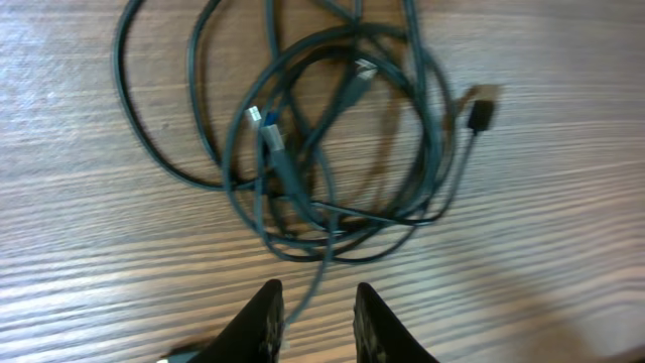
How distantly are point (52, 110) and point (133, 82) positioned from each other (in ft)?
0.11

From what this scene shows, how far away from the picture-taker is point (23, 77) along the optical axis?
133mm

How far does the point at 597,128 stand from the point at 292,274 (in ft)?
0.78

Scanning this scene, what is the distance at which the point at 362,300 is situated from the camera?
81mm

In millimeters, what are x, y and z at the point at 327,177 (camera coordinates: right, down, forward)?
(2, -2, 184)

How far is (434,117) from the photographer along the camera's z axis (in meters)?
0.19

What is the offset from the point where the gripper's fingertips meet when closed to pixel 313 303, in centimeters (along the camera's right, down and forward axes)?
(-0.5, 4.2, 11.0)

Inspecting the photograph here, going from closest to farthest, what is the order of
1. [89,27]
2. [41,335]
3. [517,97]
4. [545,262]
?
[89,27] → [41,335] → [517,97] → [545,262]

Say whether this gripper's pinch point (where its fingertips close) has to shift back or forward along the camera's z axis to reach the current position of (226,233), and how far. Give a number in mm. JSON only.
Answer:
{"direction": "forward", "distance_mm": 81}

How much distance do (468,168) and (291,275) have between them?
0.13 m

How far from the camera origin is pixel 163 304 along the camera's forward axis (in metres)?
0.18

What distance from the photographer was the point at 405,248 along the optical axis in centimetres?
21.4

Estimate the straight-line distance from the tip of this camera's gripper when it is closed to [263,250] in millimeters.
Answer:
96

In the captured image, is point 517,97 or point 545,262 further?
point 545,262

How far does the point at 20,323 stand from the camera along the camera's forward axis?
0.16 m

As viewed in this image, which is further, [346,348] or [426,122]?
[346,348]

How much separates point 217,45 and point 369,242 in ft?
0.45

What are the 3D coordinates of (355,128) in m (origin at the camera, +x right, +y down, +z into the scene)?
(0.018, -0.030, 0.181)

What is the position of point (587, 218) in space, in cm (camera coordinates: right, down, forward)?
(21.0, 2.9, 25.7)

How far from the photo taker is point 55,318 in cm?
16.3

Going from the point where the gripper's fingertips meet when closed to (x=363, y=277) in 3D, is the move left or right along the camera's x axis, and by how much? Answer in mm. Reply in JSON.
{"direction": "right", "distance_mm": 27}

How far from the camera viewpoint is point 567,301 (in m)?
0.28

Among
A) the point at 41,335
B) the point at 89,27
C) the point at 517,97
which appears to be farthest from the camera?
the point at 517,97

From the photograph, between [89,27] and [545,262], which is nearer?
[89,27]

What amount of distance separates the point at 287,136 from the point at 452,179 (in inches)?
4.34

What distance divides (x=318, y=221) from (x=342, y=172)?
0.03 m

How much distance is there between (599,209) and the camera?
0.849 feet
